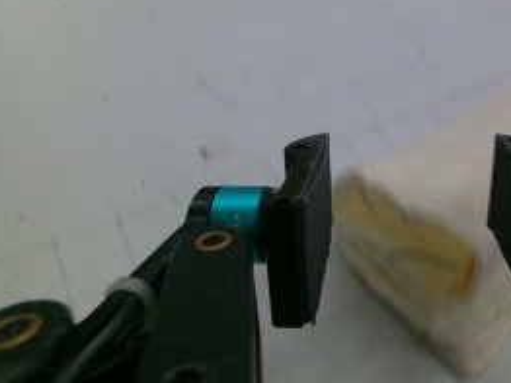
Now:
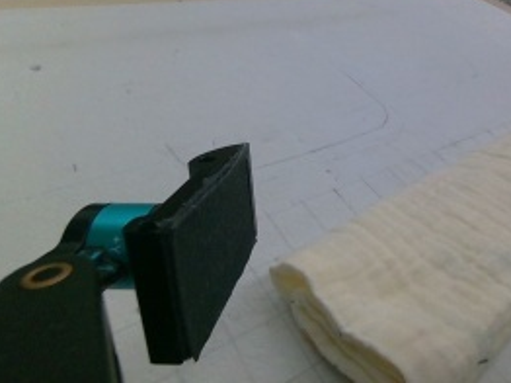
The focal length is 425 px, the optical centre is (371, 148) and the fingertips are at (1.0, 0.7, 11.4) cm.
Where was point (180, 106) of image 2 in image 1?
[208, 35]
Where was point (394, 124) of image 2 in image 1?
[431, 58]
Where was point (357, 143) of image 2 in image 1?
[393, 77]
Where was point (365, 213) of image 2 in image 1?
[405, 149]
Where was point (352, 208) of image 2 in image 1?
[390, 142]
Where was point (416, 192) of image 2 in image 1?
[455, 130]
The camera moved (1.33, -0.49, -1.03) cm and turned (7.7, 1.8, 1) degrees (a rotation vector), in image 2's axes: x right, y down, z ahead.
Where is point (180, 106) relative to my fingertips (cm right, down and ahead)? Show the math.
In image 1: (208, 35)
Lens distortion: small
Corrected for the turn = (208, 35) rotated by (-7.7, -1.8, -1) degrees = (195, 96)
Shift in x = 195 − 180 = 15 px
Pixels from centre = 195 − 371 = -176 px
Depth = (focal length × move right − pixels from centre × move ahead) / shift = (425 × 1.33 − (-176) × (-1.03)) / 15 = (565.25 − 181.28) / 15 = 383.97 / 15 = 25.6 cm
Right of the camera = (x − centre x) × depth / focal length = (180 − 371) × 25.6 / 425 = -11.5 cm
Down from the camera = (y − centre y) × depth / focal length = (106 − 148) × 25.6 / 425 = -2.5 cm
From the fingertips = (right, down, depth) − fingertips = (-11.5, -2.5, 25.6) − (1.0, 0.7, 11.4) = (-12.5, -3.2, 14.2) cm
Would the fingertips close on that exact spot? no
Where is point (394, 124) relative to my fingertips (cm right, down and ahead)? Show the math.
In image 1: (431, 58)
Lens distortion: small
Corrected for the turn = (431, 58) rotated by (-7.7, -1.8, -1) degrees = (415, 116)
Shift in x = 415 − 394 = 21 px
Pixels from centre = 415 − 371 = 44 px
Depth = (focal length × move right − pixels from centre × move ahead) / shift = (425 × 1.33 − 44 × (-1.03)) / 21 = (565.25 − (-45.32)) / 21 = 610.57 / 21 = 29.1 cm
Right of the camera = (x − centre x) × depth / focal length = (394 − 371) × 29.1 / 425 = 1.6 cm
Down from the camera = (y − centre y) × depth / focal length = (124 − 148) × 29.1 / 425 = -1.6 cm
From the fingertips = (right, down, depth) − fingertips = (1.6, -1.6, 29.1) − (1.0, 0.7, 11.4) = (0.6, -2.3, 17.7) cm
Would the fingertips close on that exact spot? no
